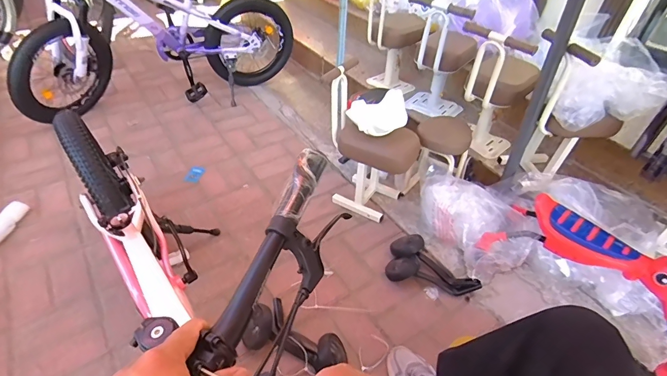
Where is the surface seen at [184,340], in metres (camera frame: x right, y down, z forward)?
(-0.129, 0.132, 0.319)

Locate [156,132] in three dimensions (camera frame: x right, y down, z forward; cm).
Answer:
(-75.6, -23.7, 156.8)

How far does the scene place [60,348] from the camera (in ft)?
3.00

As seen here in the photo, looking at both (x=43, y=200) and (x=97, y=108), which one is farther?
(x=97, y=108)

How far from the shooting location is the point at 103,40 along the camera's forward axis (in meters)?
1.59

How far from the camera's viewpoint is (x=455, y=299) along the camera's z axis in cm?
109.9

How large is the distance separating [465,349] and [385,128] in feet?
2.07

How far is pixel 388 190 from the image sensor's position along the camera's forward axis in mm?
1403

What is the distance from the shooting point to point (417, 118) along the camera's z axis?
5.225 feet

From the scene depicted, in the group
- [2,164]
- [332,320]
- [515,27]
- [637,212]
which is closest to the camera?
[332,320]

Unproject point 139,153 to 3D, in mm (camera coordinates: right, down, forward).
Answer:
(-767, -138, 1457)

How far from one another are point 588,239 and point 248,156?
119.3 cm

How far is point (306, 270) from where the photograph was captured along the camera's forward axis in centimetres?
42.8

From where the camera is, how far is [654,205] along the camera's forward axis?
1.28m

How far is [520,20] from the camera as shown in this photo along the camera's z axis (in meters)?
1.61

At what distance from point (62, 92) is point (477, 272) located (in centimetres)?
172.4

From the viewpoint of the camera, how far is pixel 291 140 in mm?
1646

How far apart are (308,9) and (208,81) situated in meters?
0.97

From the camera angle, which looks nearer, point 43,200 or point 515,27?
point 43,200

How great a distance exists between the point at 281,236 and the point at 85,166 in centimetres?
61.4

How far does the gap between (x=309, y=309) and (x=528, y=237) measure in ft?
2.21

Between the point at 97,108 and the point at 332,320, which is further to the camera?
the point at 97,108

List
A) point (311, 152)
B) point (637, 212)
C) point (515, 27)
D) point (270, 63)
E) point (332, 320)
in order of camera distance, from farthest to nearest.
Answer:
1. point (270, 63)
2. point (515, 27)
3. point (637, 212)
4. point (332, 320)
5. point (311, 152)
